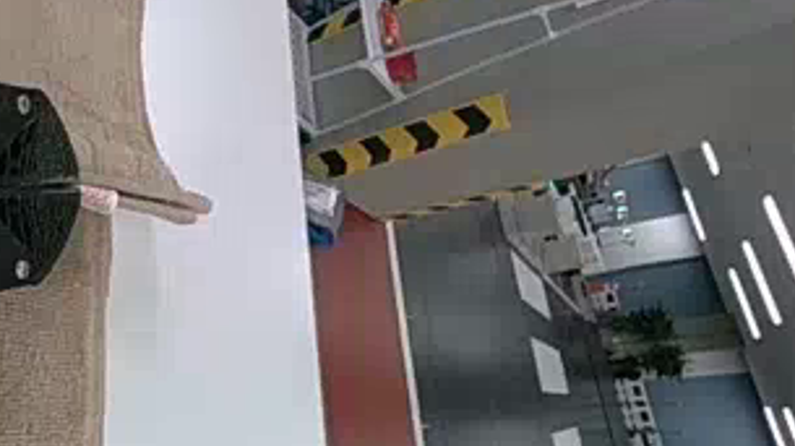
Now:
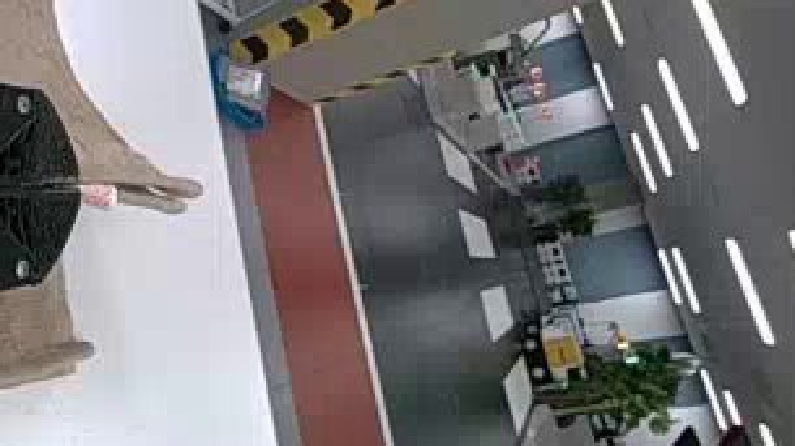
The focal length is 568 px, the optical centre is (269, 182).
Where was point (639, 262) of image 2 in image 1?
[740, 417]
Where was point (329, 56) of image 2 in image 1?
[409, 176]
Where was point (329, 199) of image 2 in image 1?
[395, 322]
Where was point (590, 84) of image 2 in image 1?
[679, 211]
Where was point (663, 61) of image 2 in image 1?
[769, 198]
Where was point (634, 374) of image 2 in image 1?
out of view
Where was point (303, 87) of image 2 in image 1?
[378, 203]
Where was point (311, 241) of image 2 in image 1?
[373, 369]
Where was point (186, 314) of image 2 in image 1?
out of view
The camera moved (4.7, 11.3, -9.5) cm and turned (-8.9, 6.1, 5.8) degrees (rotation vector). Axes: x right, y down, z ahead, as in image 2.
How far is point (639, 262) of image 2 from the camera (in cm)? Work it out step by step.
Same point in image 1: (740, 417)
Lens distortion: small
Without the rotation = (740, 417) rotated by (8.9, -6.1, -5.8) degrees = (644, 266)
Parallax in x = 644 - 639 = 5 px, too small to triangulate
Depth ≈ 1263.4 cm
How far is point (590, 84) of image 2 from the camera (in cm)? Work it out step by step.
Same point in image 1: (679, 211)
Lens distortion: small
Without the rotation = (679, 211) rotated by (8.9, -6.1, -5.8) degrees = (593, 87)
Parallax in x = 593 - 590 = 3 px, too small to triangulate
Depth ≈ 1267.1 cm
